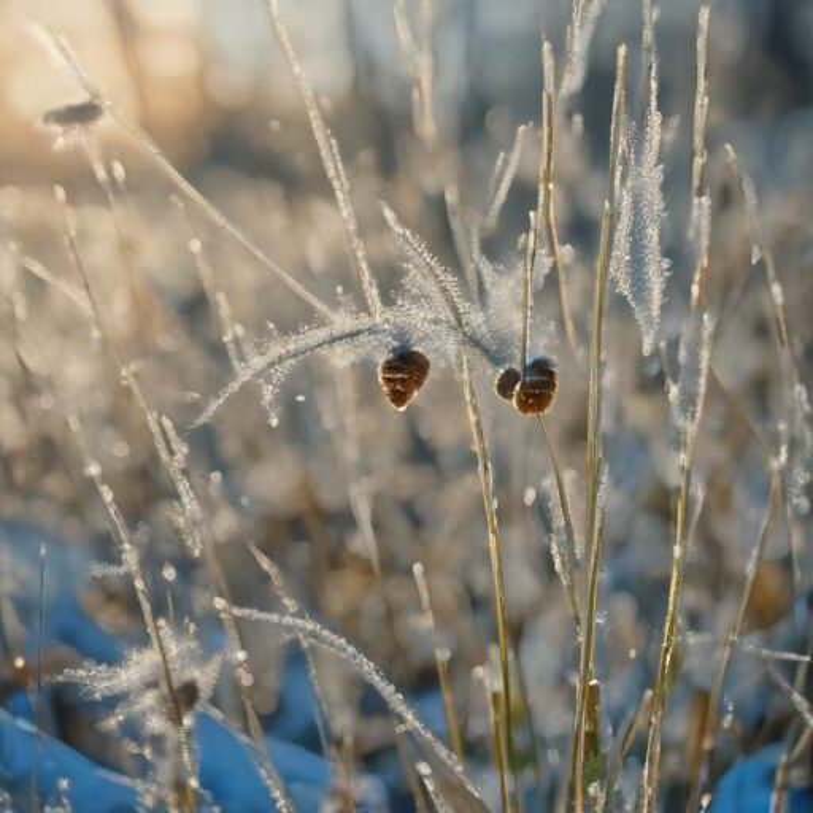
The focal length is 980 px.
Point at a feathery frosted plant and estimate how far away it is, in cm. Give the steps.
Pixel: (153, 701)
Opposite edges: (145, 802), (161, 620)
Size in the image = sqrt((161 - 145)^2 + (802 - 620)^2) = 183 px
Actual size: about 4.5 cm
Distance = focal length * actual size / size in the image = 980 * 4.5 / 183 = 24.1 cm
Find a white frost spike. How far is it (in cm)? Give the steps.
Pixel: (367, 674)
Opposite edges: (237, 607), (478, 791)
Size in the image = sqrt((478 - 237)^2 + (791 - 607)^2) = 303 px
Actual size: about 6.4 cm
Distance = focal length * actual size / size in the image = 980 * 6.4 / 303 = 20.7 cm
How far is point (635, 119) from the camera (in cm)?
20.1
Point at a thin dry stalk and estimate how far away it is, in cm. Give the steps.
Pixel: (680, 407)
Opposite edges: (655, 807), (705, 13)
Size in the image = sqrt((705 - 655)^2 + (807 - 13)^2) = 796 px
Actual size: about 17.0 cm
Distance = focal length * actual size / size in the image = 980 * 17.0 / 796 = 20.9 cm
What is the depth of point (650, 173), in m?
0.19
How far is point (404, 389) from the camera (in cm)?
19.6
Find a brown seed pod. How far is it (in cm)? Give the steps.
Pixel: (404, 377)
Opposite edges: (391, 402), (415, 350)
Size in the image = sqrt((415 - 391)^2 + (402 - 350)^2) = 57 px
Actual size: about 1.2 cm
Distance = focal length * actual size / size in the image = 980 * 1.2 / 57 = 20.6 cm
